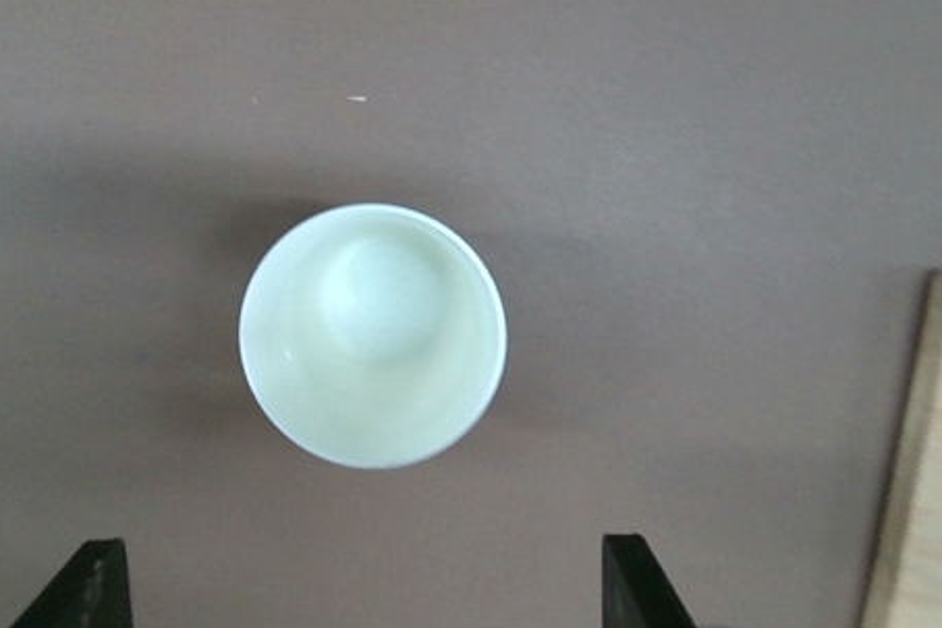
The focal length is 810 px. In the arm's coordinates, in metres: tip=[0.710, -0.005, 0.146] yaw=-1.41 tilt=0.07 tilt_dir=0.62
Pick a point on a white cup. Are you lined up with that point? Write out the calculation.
White cup: at (374, 316)
Spot straight below the gripper: (385, 447)
Error right in the image: about -0.009 m
Error up in the image: about 0.029 m
Image right, in the arm's axes = (cos(yaw), sin(yaw)) = (cos(-1.41), sin(-1.41)) = (0.160, -0.987)
Image up, in the arm's axes = (-sin(yaw), cos(yaw)) = (0.987, 0.160)
Move = error right * image right + error up * image up = -0.009 * (0.160, -0.987) + 0.029 * (0.987, 0.160) = (0.027, 0.014) m
Goal = tip + move = (0.710, -0.005) + (0.027, 0.014) = (0.737, 0.009) m
Length of the move = sqrt(0.027^2 + 0.014^2) = 0.030 m
Lined up (within 0.02 m)? 0.030 >= 0.02, so no
